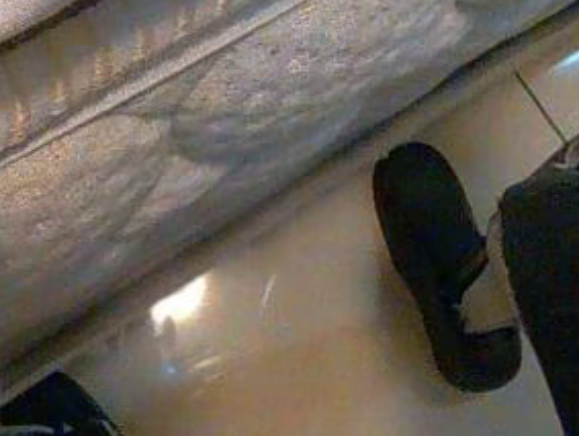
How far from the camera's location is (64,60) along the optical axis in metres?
0.126

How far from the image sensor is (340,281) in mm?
656

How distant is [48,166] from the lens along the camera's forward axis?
0.144 meters

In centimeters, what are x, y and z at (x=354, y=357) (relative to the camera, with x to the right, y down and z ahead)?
(4.7, 10.3, 65.3)

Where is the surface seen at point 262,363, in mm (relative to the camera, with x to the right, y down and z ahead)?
(-22, 107, 637)

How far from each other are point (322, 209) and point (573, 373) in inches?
22.61

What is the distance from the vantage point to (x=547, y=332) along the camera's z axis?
9.6 cm

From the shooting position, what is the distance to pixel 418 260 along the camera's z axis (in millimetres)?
653

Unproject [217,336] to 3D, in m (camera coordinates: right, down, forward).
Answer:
(-0.055, 0.088, 0.634)

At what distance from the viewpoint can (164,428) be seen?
616mm

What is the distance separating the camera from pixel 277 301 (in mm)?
647

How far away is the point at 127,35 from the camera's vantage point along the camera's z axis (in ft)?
0.430

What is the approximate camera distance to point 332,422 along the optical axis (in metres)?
0.645
